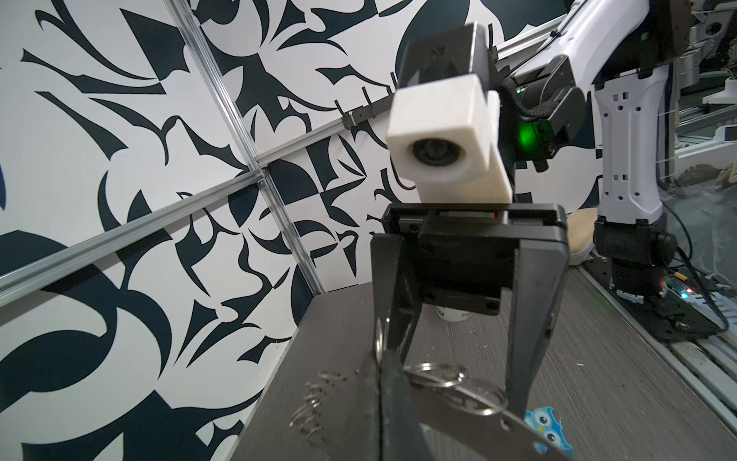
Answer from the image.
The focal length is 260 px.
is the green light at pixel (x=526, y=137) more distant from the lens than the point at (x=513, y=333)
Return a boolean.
true
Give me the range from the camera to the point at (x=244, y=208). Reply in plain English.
Depth: 718mm.
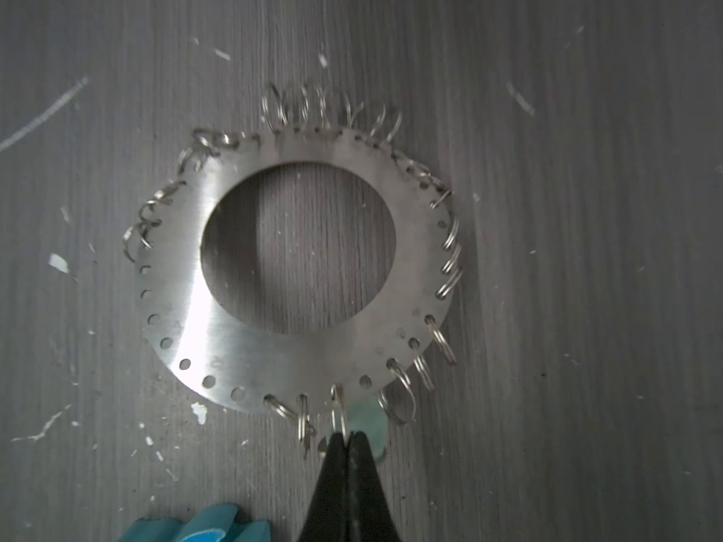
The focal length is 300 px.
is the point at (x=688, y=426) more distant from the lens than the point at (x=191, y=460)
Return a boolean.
true
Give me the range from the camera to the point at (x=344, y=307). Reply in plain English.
Depth: 163mm.
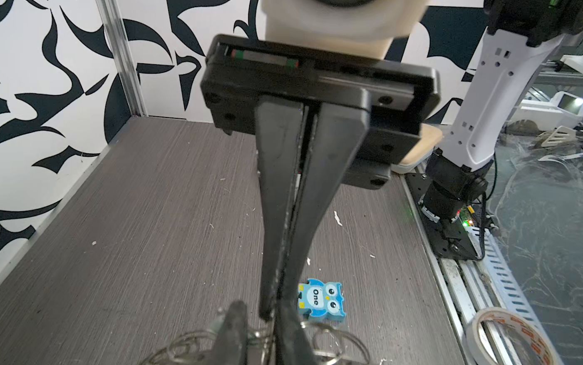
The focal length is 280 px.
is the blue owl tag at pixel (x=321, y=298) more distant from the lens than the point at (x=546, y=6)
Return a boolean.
true
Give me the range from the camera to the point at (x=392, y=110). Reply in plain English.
Depth: 135mm.
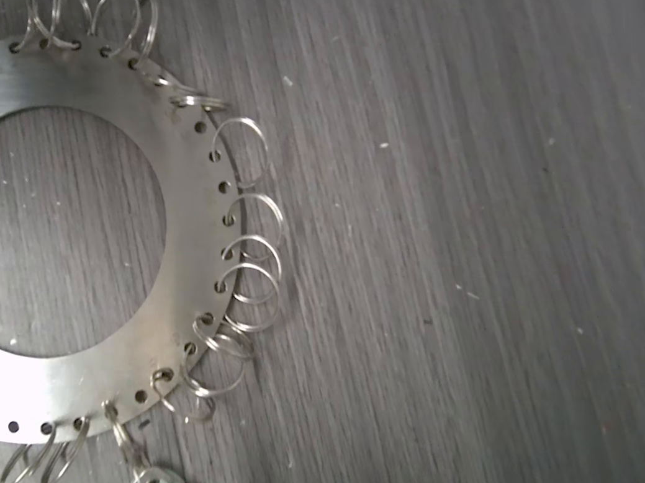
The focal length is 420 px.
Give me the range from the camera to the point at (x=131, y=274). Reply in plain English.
Depth: 137mm.
